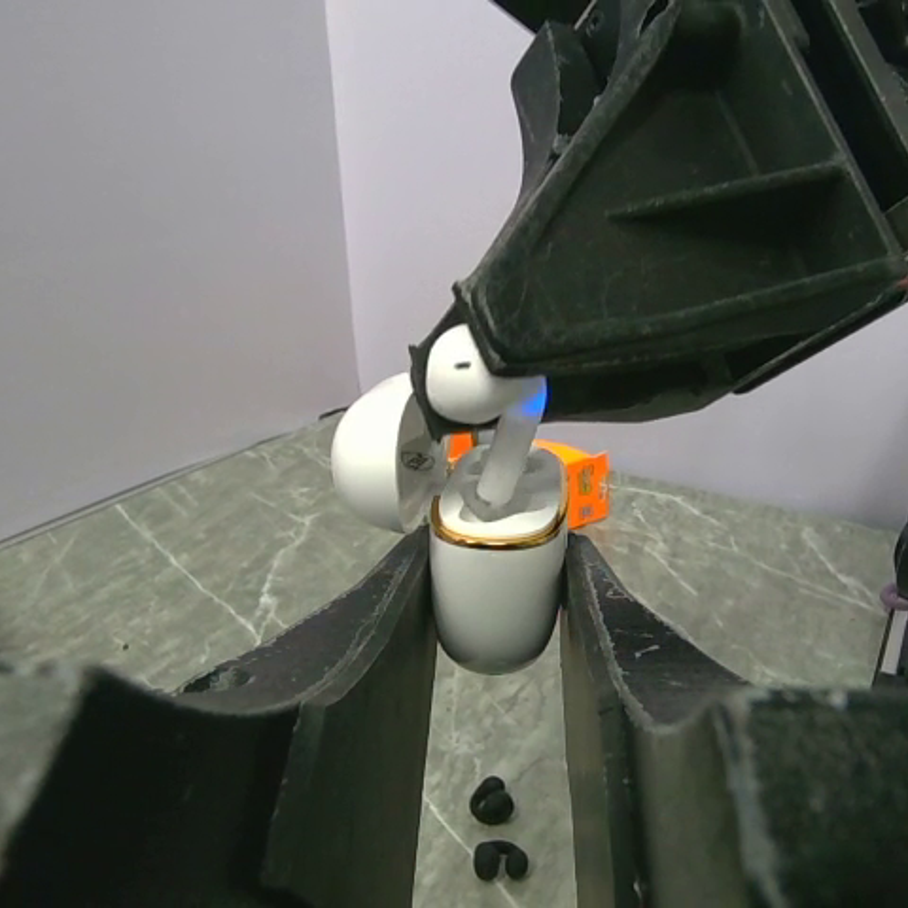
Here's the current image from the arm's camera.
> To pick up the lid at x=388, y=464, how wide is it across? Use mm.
18 millimetres.
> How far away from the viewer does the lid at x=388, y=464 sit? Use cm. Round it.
11 centimetres.
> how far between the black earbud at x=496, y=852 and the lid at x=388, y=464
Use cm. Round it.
32 centimetres.
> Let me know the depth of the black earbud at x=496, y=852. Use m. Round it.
0.37 metres.
